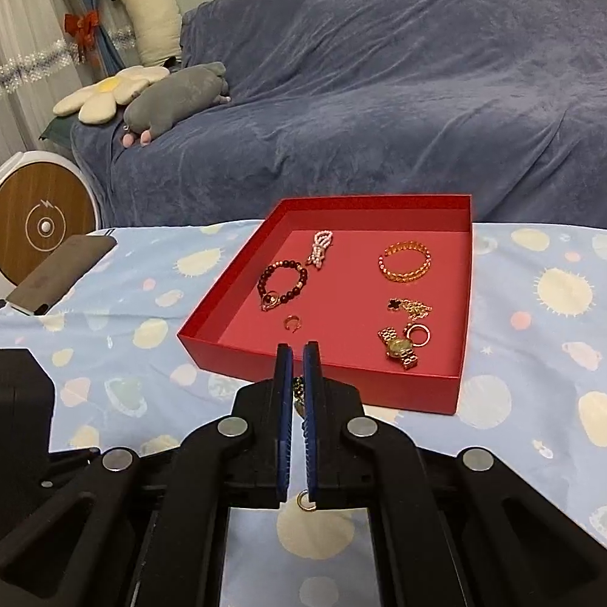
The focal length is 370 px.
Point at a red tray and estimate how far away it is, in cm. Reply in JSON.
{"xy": [342, 304], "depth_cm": 37.2}
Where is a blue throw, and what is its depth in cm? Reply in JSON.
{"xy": [534, 85], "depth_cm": 78.4}
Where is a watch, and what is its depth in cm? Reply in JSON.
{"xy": [399, 348], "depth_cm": 29.0}
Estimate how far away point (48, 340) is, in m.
0.433
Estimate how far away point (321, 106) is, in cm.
100.3
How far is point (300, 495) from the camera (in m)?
0.222
